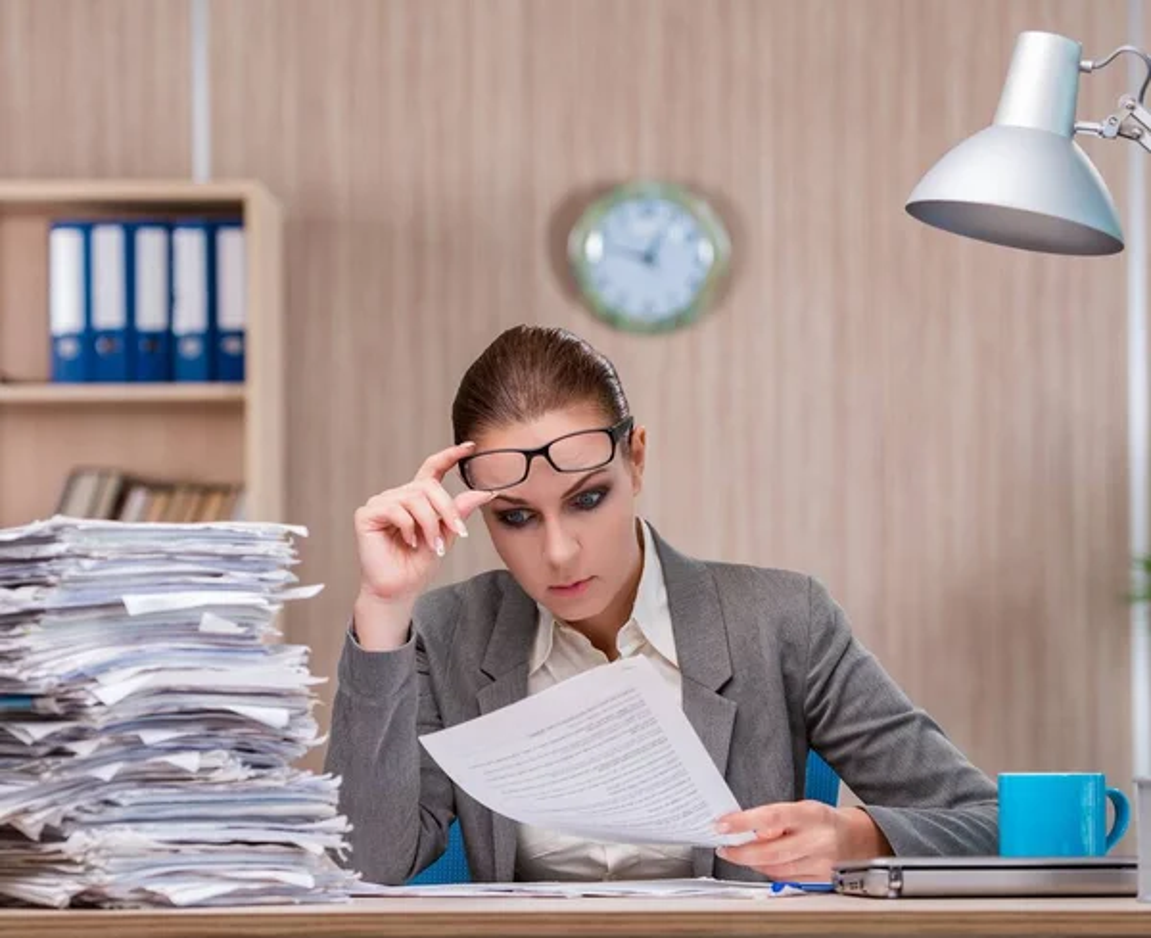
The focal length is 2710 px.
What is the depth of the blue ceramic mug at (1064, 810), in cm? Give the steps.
Opposite edges: (997, 815), (1131, 815)
Actual size parallel to the image plane ≈ 11.7 cm
Apparent size = 1131 − 997 = 134 px
Distance from the camera = focal length × actual size ÷ apparent size = 2710 × 11.7 ÷ 134 = 236.6 cm
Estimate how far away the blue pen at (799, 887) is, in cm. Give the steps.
Opposite edges: (770, 888), (834, 888)
Actual size parallel to the image plane ≈ 5.5 cm
Apparent size = 834 − 770 = 64 px
Distance from the camera = focal length × actual size ÷ apparent size = 2710 × 5.5 ÷ 64 = 232.9 cm
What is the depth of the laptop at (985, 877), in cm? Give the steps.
Opposite edges: (834, 879), (1137, 877)
Actual size parallel to the image plane ≈ 24.3 cm
Apparent size = √((1137 − 834)² + (879 − 877)²) = 303 px
Distance from the camera = focal length × actual size ÷ apparent size = 2710 × 24.3 ÷ 303 = 217.3 cm
